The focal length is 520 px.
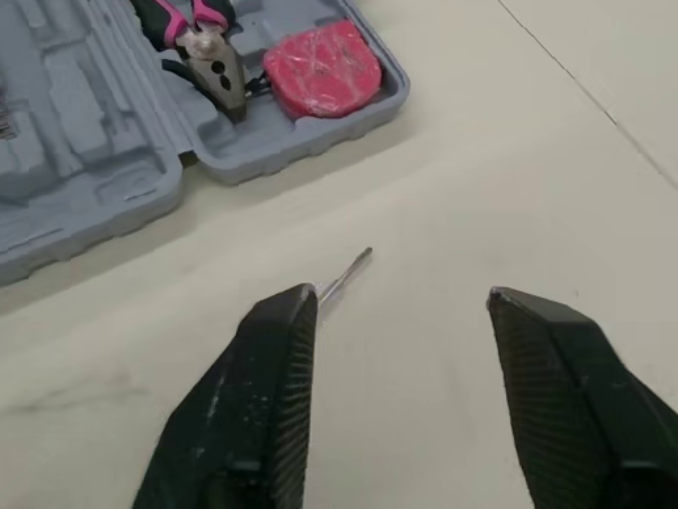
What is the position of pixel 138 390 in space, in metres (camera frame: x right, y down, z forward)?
(-0.084, 0.057, 0.218)

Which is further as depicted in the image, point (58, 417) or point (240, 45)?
point (240, 45)

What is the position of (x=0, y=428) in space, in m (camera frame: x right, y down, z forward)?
(-0.136, 0.070, 0.209)

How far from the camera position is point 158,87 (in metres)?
0.261

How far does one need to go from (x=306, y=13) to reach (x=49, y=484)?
10.45 inches

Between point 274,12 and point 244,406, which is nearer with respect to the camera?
point 244,406

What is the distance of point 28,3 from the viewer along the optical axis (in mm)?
284

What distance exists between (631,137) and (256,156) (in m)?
0.229

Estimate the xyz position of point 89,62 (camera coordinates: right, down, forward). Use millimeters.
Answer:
(-128, -99, 267)

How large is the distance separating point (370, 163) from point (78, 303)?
0.155 metres

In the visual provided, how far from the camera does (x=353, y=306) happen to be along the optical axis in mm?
240

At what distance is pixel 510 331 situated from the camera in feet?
0.296

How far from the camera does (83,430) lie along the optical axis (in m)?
0.210

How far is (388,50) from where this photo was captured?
0.283 m

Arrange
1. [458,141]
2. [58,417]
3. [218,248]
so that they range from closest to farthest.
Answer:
[58,417], [218,248], [458,141]

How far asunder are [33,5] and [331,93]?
0.171 m

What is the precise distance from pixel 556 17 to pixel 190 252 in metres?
0.288

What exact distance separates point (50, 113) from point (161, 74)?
5.7 centimetres

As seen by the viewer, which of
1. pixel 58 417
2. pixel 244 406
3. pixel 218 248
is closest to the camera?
pixel 244 406

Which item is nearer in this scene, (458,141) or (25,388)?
(25,388)

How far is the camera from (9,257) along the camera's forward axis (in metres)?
0.220

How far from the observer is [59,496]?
201 mm

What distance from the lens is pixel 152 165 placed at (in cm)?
24.9
